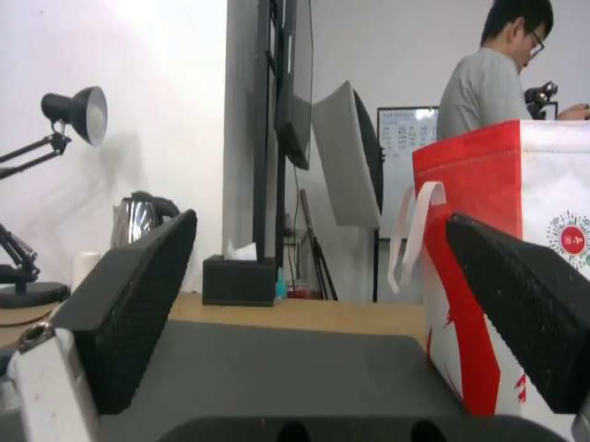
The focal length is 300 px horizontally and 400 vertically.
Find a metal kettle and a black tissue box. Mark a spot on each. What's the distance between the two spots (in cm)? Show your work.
Metal kettle: pixel (140, 212), depth ≈ 85.6 cm
Black tissue box: pixel (232, 283), depth ≈ 84.8 cm
Difference in the image plane ≈ 30.5 cm
Depth difference = 85.6 − 84.8 = 0.8 cm
Total distance = √(difference in the image plane² + depth difference²) = √(30.5² + 0.8²) = 30.5 cm
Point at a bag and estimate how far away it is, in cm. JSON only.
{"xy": [517, 175], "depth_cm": 31.7}
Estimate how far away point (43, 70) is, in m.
1.021
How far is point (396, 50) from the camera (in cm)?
314.0
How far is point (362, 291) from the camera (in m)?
3.219
